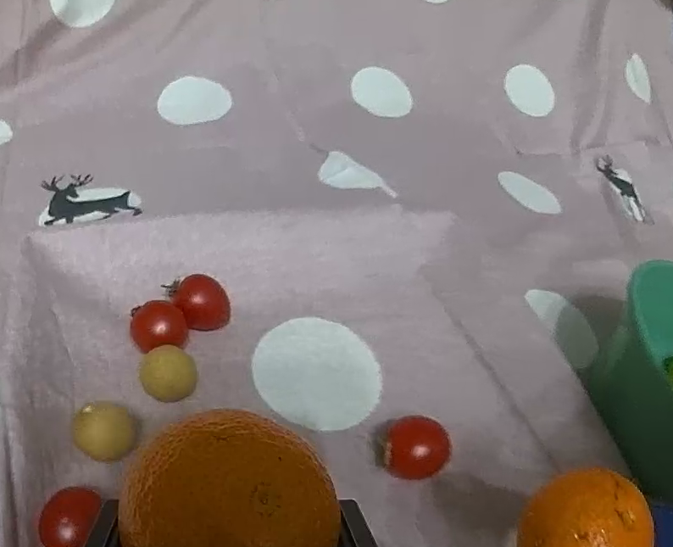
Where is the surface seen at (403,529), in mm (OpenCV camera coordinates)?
(33, 108, 206)

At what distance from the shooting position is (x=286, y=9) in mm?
512

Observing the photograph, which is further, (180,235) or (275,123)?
(275,123)

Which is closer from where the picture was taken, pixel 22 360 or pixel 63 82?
pixel 22 360

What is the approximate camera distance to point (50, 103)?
0.42m

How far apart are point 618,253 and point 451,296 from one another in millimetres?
254

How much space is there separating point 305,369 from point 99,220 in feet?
0.47

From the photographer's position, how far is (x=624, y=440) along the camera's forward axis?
231 millimetres

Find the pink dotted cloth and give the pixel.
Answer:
[150,155]

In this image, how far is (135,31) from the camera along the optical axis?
0.45 metres

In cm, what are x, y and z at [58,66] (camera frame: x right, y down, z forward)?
(-25.2, -21.4, 42.7)

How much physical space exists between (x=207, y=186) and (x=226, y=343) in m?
0.14

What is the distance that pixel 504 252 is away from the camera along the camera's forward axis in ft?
1.28

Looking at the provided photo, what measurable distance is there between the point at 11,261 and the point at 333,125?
323 mm

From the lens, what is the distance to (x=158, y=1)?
455 mm

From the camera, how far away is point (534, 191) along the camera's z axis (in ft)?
1.63

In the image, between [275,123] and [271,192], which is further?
[275,123]

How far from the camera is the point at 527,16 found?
1.954 feet
